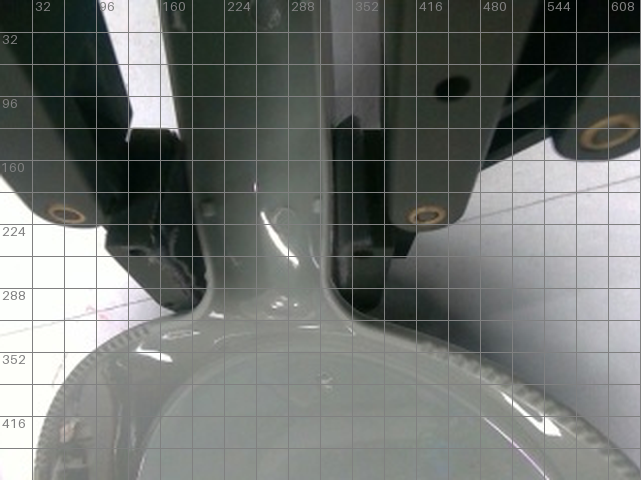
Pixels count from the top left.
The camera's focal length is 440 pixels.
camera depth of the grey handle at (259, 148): 84mm
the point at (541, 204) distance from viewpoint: 109mm
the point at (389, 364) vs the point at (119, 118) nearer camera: the point at (119, 118)
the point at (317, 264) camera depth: 94mm
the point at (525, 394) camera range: 86mm
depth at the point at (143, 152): 83mm
